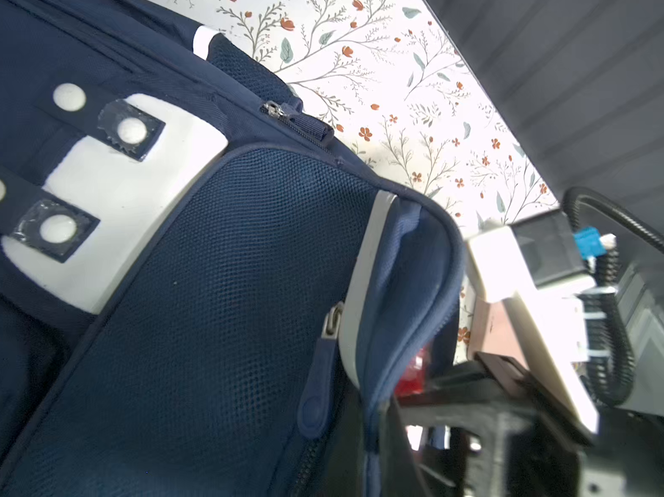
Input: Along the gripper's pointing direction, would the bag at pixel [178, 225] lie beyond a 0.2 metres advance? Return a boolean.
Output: False
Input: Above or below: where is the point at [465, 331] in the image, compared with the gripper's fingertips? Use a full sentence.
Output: The point at [465, 331] appears above the gripper's fingertips in the image.
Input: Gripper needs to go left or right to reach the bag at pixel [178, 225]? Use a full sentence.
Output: With the gripper as reference, the bag at pixel [178, 225] sits to the left.
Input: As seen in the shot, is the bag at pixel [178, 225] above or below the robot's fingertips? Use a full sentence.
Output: The bag at pixel [178, 225] appears above the robot's fingertips in the shot.
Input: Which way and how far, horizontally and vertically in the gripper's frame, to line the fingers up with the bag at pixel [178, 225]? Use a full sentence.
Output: To line the gripper up with the bag at pixel [178, 225] in its own frame, it should move 0.110 metres left and 0.021 metres up.
